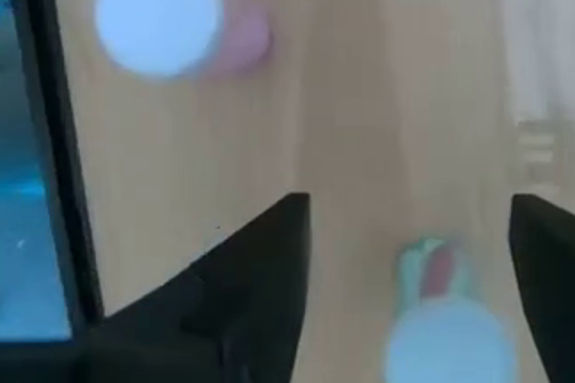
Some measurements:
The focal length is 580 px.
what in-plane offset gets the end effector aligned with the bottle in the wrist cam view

0.007 metres right, 0.029 metres down

